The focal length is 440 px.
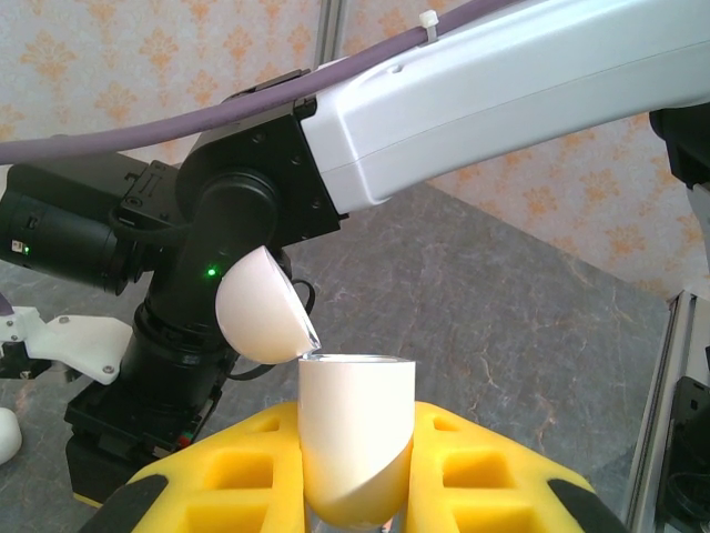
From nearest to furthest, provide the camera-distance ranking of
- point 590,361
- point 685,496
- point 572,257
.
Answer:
point 685,496, point 590,361, point 572,257

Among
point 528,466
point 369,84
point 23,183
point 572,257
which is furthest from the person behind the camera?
point 572,257

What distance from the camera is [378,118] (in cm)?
17.3

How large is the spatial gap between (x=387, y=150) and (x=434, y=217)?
0.530 m

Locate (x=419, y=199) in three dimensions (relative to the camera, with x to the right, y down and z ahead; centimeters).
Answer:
(11.8, -11.5, 73.5)

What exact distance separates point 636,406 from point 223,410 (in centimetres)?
42.0

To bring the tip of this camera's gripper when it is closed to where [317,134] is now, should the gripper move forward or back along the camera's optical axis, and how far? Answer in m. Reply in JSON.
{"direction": "forward", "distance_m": 0.079}

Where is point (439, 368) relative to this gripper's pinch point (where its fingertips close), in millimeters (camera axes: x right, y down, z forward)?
(92, 69, 358)

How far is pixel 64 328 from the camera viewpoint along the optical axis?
10.64 inches

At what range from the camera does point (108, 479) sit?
251 mm

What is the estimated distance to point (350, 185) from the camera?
7.30 inches

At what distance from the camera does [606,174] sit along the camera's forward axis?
0.654 m

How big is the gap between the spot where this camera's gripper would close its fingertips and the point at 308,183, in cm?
11.5

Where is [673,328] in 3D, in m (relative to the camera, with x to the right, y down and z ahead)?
(0.433, 0.081, 0.577)

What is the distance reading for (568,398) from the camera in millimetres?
449

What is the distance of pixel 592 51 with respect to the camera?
0.163m

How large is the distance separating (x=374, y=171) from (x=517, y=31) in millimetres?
75

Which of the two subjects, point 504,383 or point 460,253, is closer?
point 504,383

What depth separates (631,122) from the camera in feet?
1.994

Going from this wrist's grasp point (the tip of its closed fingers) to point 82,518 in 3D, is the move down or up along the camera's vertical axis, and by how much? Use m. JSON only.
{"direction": "down", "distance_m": 0.135}

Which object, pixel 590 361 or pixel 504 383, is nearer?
pixel 504 383

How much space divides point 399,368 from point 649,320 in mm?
645

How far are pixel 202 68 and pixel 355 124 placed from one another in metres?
0.610

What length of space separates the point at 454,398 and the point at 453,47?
1.112 ft

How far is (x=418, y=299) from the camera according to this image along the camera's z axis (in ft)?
1.744

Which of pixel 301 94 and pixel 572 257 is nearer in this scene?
pixel 301 94

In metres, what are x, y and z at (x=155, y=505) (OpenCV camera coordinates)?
(-0.028, 0.034, 0.062)
